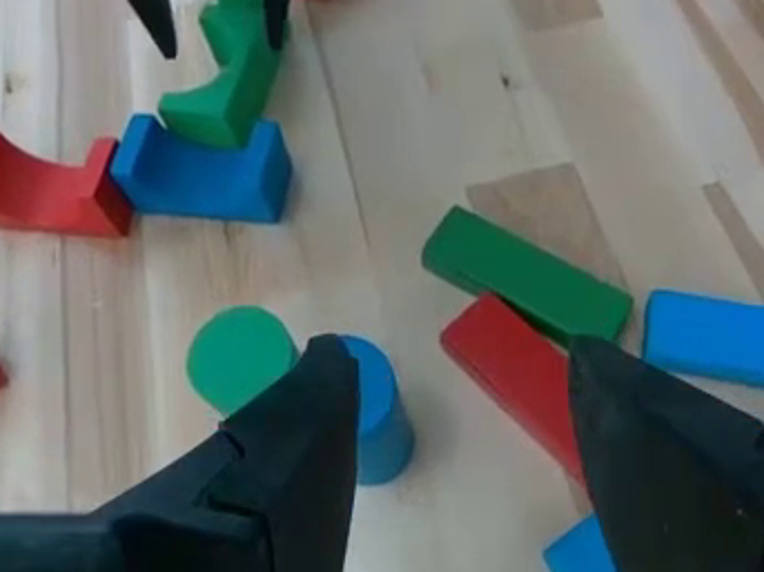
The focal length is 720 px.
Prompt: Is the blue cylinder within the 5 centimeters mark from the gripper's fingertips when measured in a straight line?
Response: No

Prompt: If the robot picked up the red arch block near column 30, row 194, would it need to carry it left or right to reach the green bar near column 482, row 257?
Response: Right

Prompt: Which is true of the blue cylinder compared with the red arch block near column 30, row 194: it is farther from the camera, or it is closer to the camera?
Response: Closer

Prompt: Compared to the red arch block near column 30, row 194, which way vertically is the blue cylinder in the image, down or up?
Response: Down

